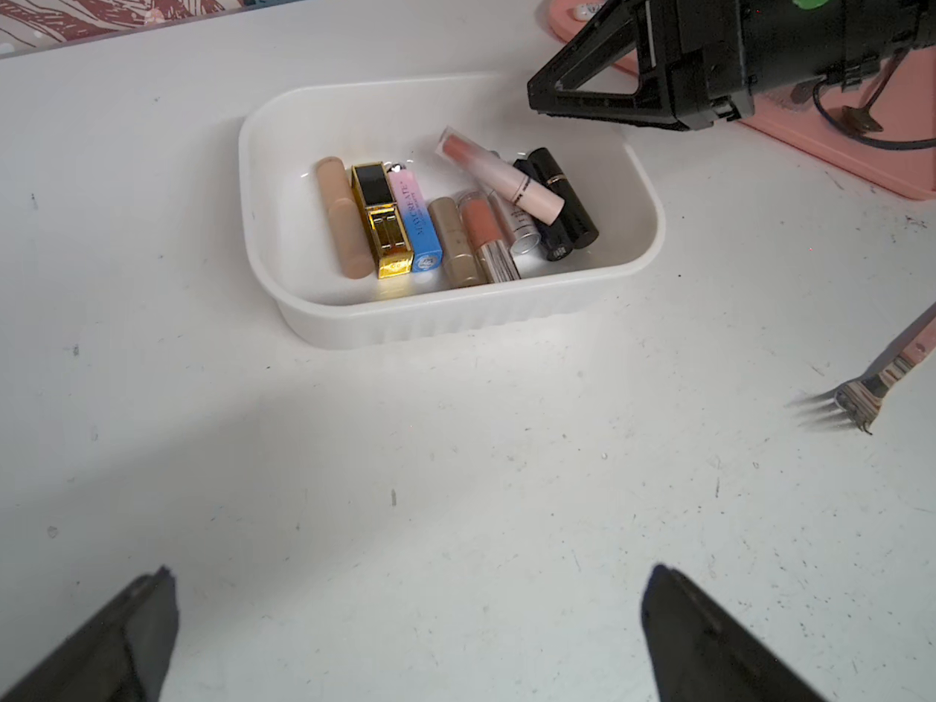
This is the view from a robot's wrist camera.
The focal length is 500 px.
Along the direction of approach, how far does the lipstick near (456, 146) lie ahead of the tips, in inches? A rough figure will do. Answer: 11
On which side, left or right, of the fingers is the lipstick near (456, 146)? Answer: right
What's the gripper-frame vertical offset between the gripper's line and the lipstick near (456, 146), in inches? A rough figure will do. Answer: 1 up
